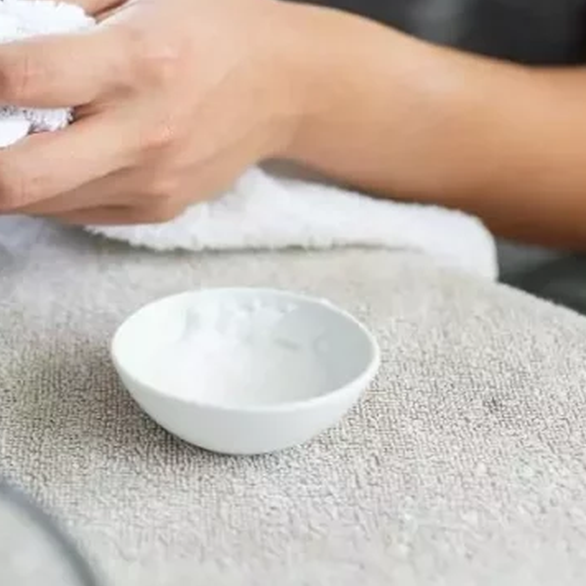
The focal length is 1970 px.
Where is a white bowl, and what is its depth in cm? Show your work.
Location: (244, 366)
Edges: (117, 362), (376, 372)
Size in pixels = √((376 - 117)² + (372 - 362)²) = 259 px
Physical size ≈ 9.2 cm
Distance = focal length · physical size / size in pixels = 1970 · 9.2 / 259 = 70.0 cm
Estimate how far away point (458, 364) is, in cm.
70.3
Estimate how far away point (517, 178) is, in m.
0.860
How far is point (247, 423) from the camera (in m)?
0.645
